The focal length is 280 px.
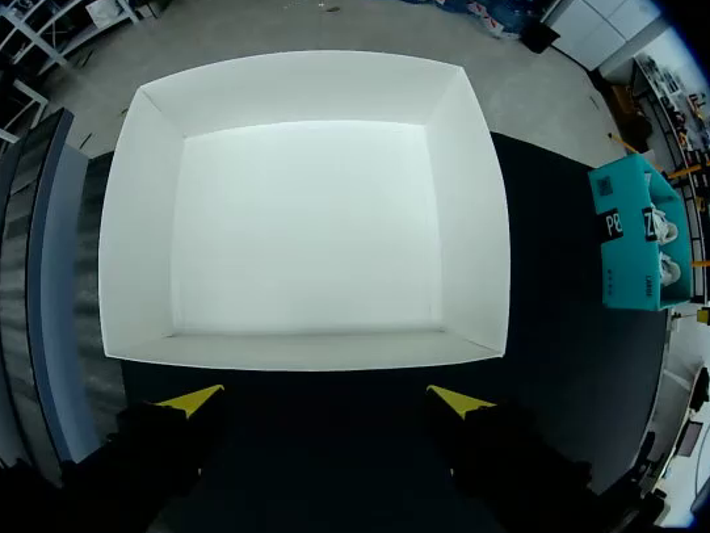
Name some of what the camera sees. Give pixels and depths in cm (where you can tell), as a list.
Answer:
- teal shoebox [630, 246]
- empty white box [305, 89]: 28.7 cm

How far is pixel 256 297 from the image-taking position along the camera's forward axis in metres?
0.333

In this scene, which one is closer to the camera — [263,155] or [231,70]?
[231,70]

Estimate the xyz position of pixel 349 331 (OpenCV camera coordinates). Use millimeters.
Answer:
(-6, 81, 342)

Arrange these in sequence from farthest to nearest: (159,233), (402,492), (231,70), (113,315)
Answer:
(402,492) → (159,233) → (231,70) → (113,315)

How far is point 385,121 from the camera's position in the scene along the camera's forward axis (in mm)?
369

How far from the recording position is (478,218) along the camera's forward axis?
0.267 metres

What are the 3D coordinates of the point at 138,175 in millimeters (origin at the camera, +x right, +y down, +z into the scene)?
(-244, -112, 235)

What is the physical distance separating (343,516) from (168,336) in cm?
39.8

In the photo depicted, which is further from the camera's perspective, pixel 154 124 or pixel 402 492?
pixel 402 492

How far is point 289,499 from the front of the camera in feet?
1.022

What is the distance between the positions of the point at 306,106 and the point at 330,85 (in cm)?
5.3

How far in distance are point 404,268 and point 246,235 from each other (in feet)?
0.687

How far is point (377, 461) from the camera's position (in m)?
0.334

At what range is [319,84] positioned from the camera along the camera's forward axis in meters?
0.281

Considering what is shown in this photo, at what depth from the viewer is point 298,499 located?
12.34 inches

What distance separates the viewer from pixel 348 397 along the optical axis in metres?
0.337

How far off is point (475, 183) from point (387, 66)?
0.528 feet
